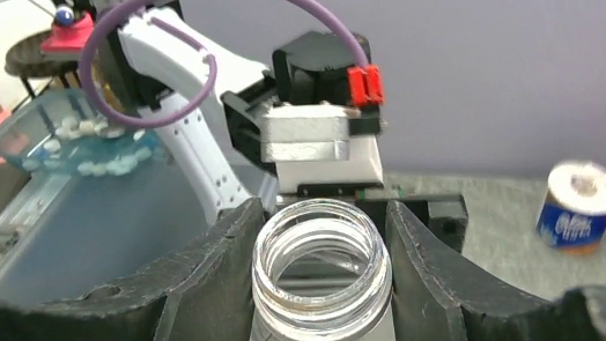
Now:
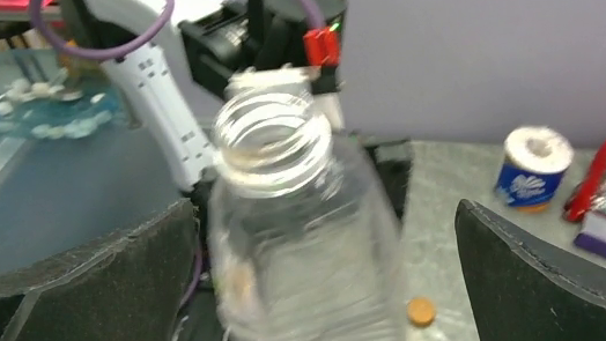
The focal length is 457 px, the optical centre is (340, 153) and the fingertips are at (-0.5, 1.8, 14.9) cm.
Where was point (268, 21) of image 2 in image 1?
[292, 74]
